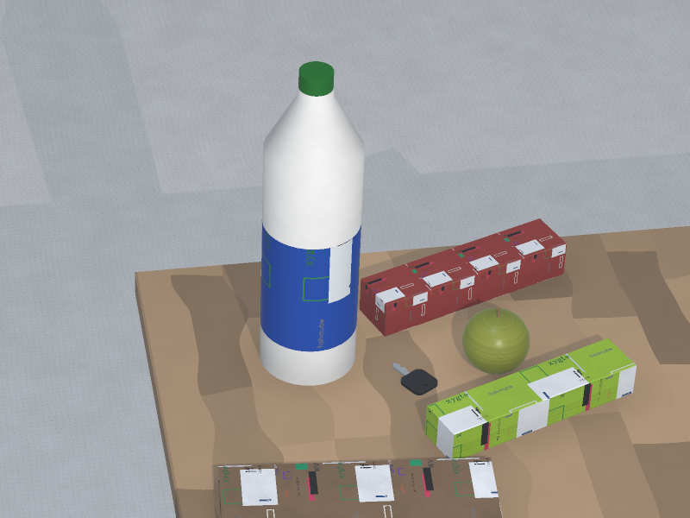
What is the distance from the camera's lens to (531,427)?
2.200 m

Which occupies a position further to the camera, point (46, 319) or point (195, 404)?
point (46, 319)

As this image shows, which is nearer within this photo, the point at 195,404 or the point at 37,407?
the point at 195,404

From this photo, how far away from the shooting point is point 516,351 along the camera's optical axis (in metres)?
2.236

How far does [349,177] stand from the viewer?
212.0 centimetres

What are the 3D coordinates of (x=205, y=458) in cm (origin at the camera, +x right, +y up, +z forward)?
(-12.2, -17.5, 216.2)

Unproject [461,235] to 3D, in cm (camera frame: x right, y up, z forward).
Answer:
(16.9, 3.4, 358.6)

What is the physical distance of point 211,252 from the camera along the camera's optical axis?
11.593ft

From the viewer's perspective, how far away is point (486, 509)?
2100 millimetres

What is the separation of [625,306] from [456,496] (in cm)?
33.5

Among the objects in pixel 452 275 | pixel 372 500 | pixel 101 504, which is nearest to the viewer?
pixel 372 500

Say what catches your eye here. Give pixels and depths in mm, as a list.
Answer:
- key [416, 380]: 2251 mm

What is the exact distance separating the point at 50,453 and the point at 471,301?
3.288 feet

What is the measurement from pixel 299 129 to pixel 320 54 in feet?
6.132

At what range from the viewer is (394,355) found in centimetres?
228.3

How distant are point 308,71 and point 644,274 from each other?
0.475 meters

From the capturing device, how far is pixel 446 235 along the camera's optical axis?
3585 mm

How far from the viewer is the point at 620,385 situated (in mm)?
2235
